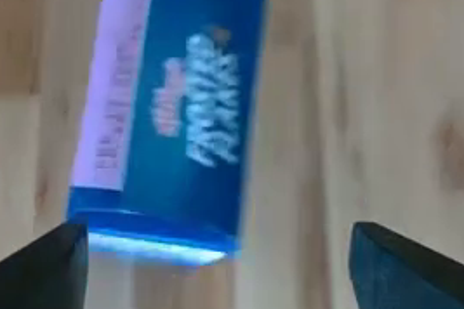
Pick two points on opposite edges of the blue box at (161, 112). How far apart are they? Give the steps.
Real size: about 4.0 cm
Endpoints: (88, 103), (250, 123)
Size in pixels = sqrt((250 - 88)^2 + (123 - 103)^2) = 163 px
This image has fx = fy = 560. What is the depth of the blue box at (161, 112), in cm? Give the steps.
Depth = focal length * real size / size in pixels = 560 * 4.0 / 163 = 13.7 cm
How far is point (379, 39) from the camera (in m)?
0.279
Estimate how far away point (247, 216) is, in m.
0.255
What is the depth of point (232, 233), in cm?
13.5
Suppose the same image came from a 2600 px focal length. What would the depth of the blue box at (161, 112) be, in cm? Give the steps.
Depth = focal length * real size / size in pixels = 2600 * 4.0 / 163 = 63.8 cm
